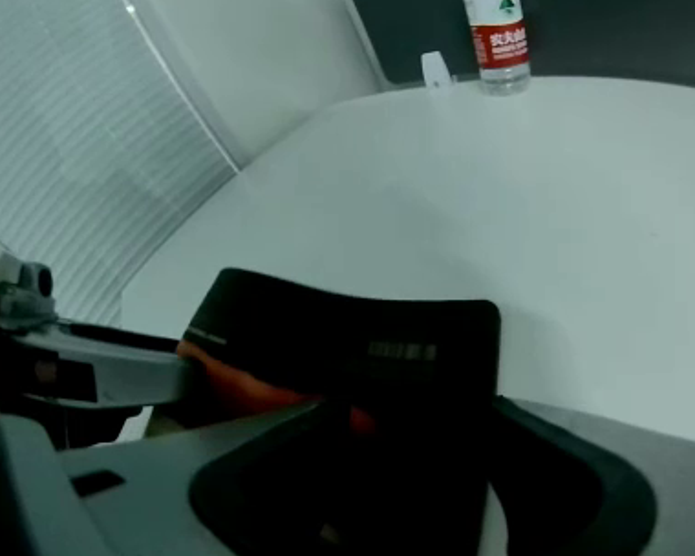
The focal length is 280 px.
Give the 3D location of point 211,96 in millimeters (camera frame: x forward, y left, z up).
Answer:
(477, 286, 350)

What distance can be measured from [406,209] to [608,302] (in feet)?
0.507

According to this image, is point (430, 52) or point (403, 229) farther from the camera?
point (430, 52)

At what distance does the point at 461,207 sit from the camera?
18.1 cm

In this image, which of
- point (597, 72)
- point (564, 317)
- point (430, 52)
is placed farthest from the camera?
point (430, 52)

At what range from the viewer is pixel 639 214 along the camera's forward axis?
0.103 metres

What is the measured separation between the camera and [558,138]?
6.81 inches

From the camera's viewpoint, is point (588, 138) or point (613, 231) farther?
point (588, 138)

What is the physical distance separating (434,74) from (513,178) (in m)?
0.295

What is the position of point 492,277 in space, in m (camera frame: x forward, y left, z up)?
(0.137, -0.080, 0.000)

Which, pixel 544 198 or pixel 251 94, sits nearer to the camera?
pixel 544 198

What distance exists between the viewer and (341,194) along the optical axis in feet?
0.900

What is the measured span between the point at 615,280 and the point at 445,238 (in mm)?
105

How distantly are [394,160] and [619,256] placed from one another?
22.5cm

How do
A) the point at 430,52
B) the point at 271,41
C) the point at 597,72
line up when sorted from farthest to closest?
the point at 271,41, the point at 430,52, the point at 597,72

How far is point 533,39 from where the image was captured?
8.53 inches

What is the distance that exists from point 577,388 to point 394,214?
171 millimetres

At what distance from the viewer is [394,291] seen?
0.168 meters

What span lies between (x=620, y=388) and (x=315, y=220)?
261 millimetres

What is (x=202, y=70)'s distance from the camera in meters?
0.446

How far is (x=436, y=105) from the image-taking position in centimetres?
32.1

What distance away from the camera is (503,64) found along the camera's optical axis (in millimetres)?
224

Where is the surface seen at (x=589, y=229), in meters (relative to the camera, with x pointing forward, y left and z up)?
(0.119, -0.139, 0.028)
